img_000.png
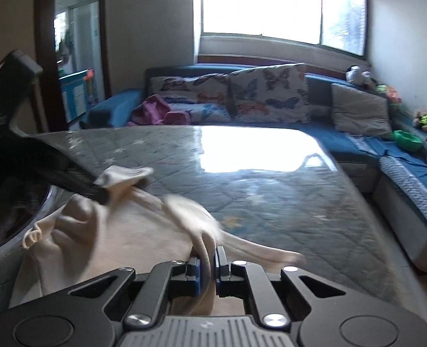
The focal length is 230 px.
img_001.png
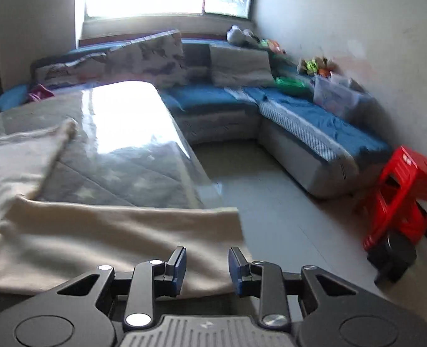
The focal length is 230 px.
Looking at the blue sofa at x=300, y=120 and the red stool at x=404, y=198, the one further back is the blue sofa.
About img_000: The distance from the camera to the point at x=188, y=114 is 1.4 m.
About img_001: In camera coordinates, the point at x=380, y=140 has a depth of 1.4 m.
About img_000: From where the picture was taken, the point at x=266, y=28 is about 2.2 m away.
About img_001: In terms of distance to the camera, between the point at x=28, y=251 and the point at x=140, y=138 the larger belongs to the point at x=140, y=138.
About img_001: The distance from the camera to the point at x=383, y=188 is 1.1 m.
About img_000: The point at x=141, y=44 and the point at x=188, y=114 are 0.9 m apart.
